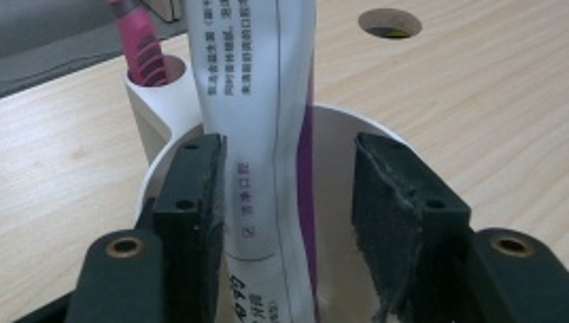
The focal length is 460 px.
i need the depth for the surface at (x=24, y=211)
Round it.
Its depth is about 0.23 m.

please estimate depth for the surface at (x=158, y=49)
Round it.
The camera is 0.14 m from the surface at (x=158, y=49).

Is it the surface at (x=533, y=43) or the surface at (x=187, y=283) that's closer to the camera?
Looks like the surface at (x=187, y=283).

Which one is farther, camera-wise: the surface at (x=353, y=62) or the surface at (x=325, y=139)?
That's the surface at (x=353, y=62).

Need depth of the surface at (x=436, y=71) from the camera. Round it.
Depth: 0.32 m.

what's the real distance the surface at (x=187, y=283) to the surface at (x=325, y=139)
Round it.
Straight line: 0.06 m.

